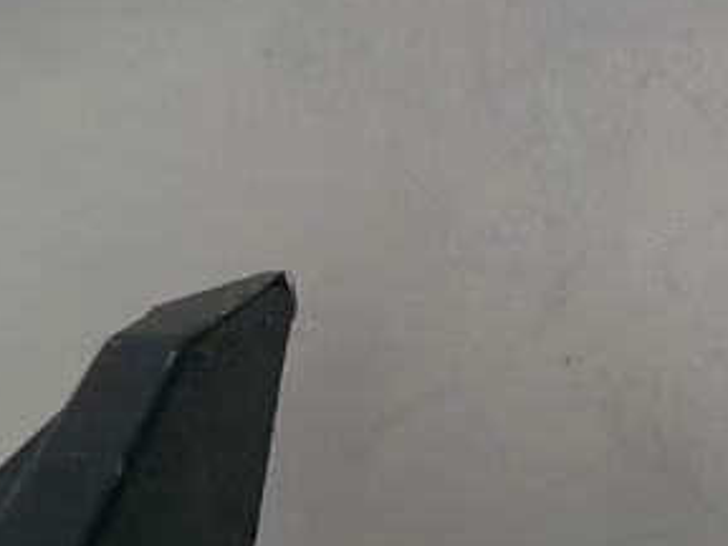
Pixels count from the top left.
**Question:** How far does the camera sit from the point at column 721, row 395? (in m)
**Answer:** approximately 0.170 meters

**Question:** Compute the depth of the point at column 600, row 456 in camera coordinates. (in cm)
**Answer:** approximately 17.1 centimeters

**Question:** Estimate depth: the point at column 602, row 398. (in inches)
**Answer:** approximately 6.9 inches

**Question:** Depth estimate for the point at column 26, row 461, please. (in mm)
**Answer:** approximately 71 millimeters

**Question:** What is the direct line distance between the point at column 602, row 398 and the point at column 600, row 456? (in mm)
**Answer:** approximately 11 millimeters

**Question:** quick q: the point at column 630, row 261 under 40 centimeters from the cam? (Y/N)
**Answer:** Y

